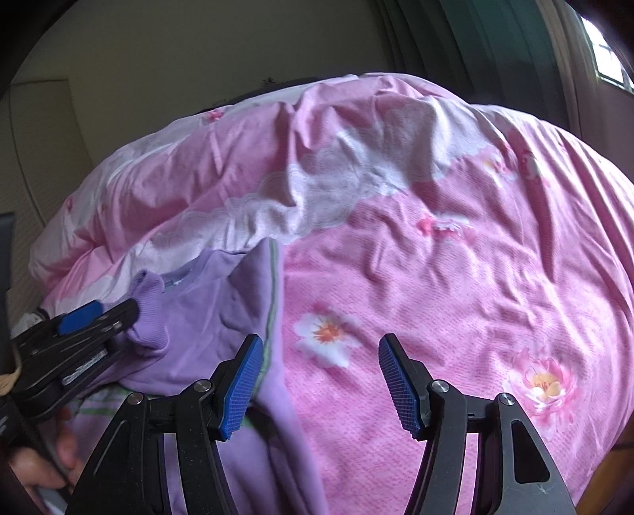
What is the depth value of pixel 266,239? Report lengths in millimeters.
roughly 243 millimeters

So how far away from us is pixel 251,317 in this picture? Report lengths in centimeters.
roughly 20.6 centimeters

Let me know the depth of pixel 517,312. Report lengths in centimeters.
roughly 16.7 centimeters

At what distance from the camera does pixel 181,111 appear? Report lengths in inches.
roughly 60.2 inches

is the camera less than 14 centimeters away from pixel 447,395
yes

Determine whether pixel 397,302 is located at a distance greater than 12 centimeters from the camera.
yes

